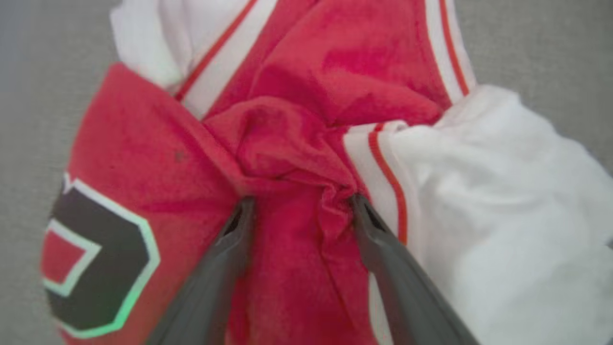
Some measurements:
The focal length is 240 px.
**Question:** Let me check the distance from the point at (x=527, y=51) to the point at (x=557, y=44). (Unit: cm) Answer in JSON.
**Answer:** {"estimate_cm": 2.4}

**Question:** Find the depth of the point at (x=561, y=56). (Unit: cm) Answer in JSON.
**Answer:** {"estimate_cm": 14.1}

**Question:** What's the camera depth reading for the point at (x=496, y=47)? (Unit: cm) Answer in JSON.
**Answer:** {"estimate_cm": 14.3}

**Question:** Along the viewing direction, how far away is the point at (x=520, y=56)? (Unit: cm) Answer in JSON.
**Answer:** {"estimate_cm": 14.2}

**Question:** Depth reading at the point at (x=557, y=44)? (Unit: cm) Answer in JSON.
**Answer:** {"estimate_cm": 14.3}

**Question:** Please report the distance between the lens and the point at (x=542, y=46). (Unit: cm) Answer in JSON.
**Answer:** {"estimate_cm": 14.3}

